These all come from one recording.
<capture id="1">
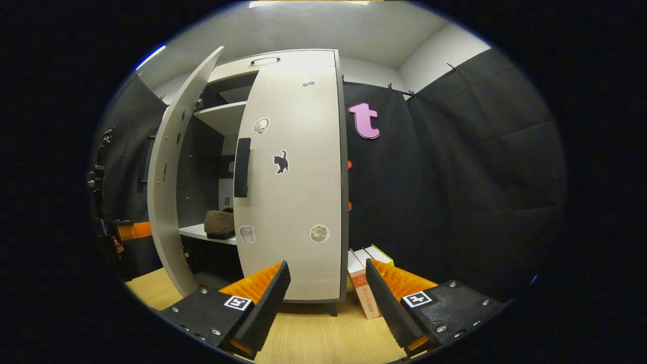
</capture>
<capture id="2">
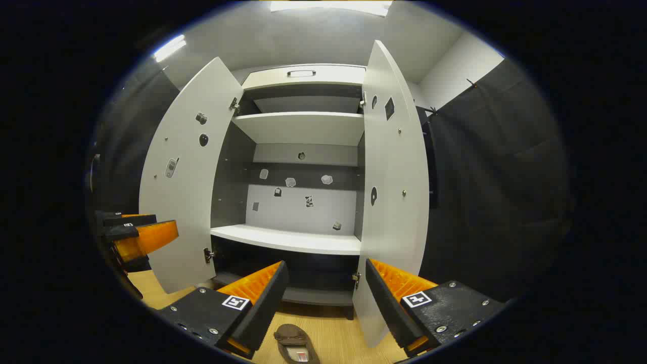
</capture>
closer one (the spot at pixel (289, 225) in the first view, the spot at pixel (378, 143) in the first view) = spot at pixel (289, 225) in the first view
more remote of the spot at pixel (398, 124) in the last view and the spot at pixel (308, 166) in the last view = spot at pixel (308, 166) in the last view
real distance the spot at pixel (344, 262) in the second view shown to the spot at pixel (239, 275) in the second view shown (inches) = 17
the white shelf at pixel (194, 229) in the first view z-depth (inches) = 15
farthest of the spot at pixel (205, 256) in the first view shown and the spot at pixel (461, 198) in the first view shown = spot at pixel (461, 198) in the first view shown
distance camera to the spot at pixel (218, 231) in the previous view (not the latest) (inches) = 14
